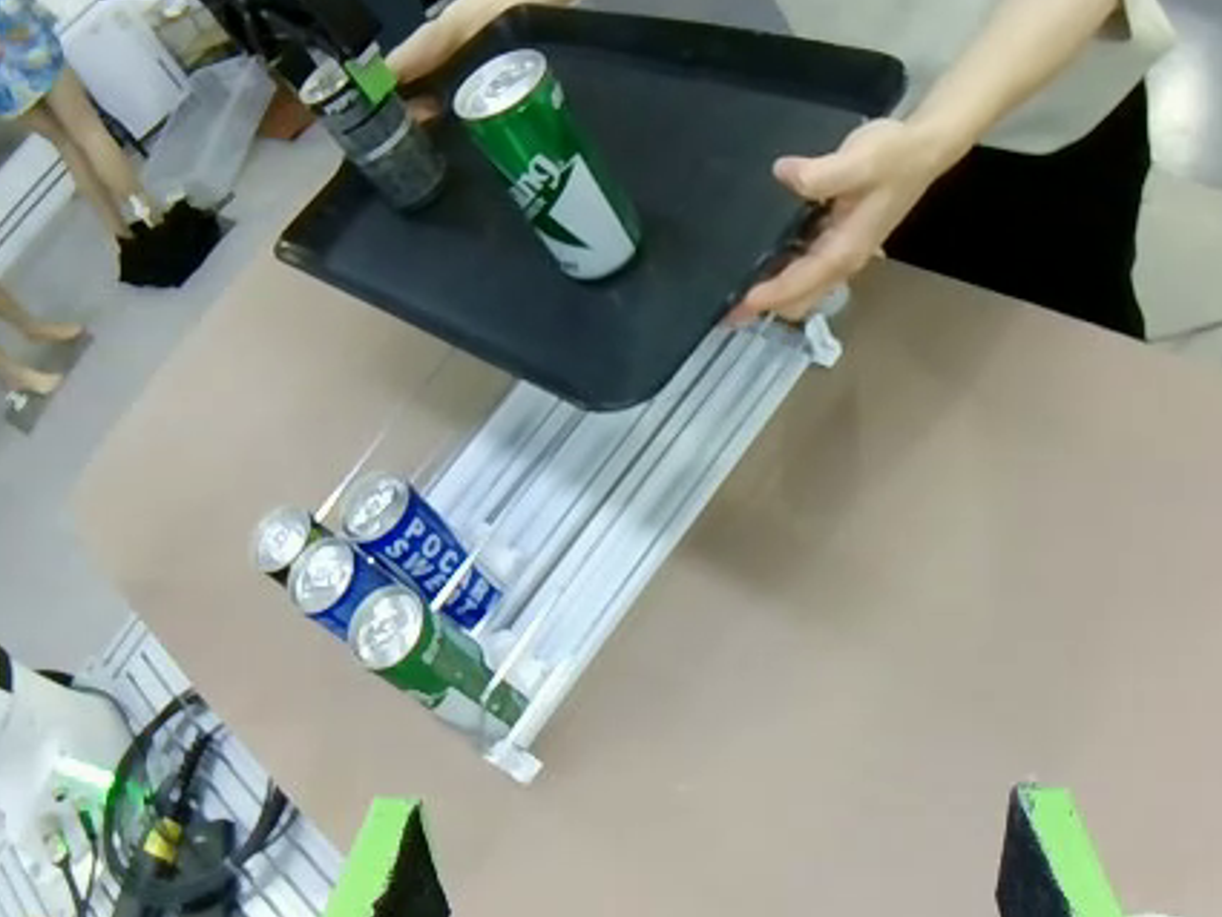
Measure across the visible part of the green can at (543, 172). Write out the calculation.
Real size ~ 5.0 cm
Edge pixels: (513, 193), (589, 142)
Size in pixels = sqrt((589 - 513)**2 + (193 - 142)**2) = 92 px
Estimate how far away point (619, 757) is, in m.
0.642
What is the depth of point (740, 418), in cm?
74.3
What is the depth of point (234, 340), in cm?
102.6
